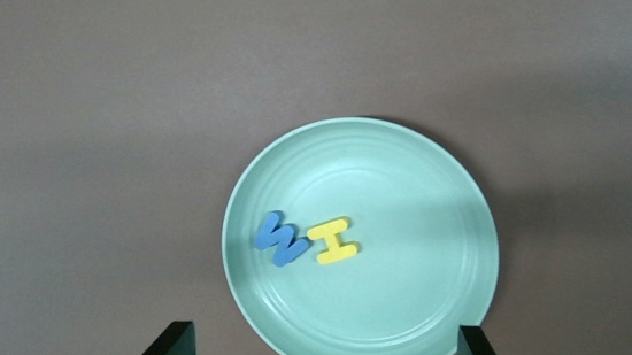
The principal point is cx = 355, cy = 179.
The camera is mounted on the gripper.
Q1. Describe the blue zigzag letter's position with the gripper's fingertips as the reference point: three values x, y, z in centimeters, camera axes x forward, y right, z up.
A1. 17.6, -5.3, 2.0

